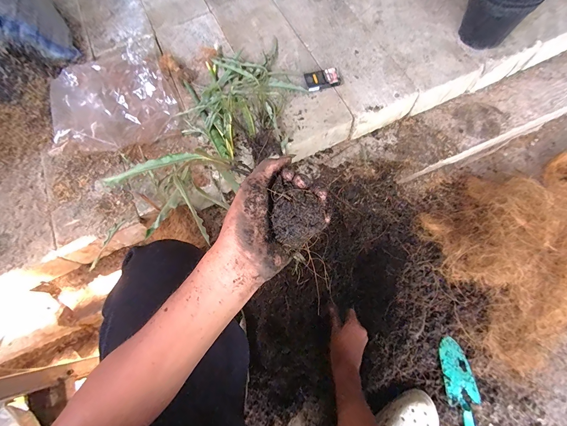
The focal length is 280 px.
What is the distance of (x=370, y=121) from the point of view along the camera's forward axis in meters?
0.796

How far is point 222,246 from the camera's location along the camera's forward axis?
247 mm

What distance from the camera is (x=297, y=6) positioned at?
3.062ft

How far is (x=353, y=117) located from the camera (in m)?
0.758

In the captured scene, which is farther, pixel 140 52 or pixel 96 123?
pixel 140 52

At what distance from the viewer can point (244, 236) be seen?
0.810ft

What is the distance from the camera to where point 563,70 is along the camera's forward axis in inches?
34.78

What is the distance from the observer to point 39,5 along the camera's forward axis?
0.822 m

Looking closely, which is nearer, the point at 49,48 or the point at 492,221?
the point at 492,221

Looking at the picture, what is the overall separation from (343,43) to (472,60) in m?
0.368

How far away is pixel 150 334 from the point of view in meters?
0.260

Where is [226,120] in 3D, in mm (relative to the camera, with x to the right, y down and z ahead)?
(-151, -243, 742)

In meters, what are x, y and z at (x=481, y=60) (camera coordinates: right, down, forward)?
(0.565, -0.434, 0.804)

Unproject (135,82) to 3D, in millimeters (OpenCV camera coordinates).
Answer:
(-432, -380, 821)

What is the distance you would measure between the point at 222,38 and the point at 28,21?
0.526m

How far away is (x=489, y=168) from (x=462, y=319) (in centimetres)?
46.4

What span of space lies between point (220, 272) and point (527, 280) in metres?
0.784

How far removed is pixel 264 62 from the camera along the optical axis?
83.5 centimetres

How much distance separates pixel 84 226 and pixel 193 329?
57.9cm

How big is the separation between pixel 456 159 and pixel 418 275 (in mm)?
381

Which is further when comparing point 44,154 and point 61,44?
point 61,44
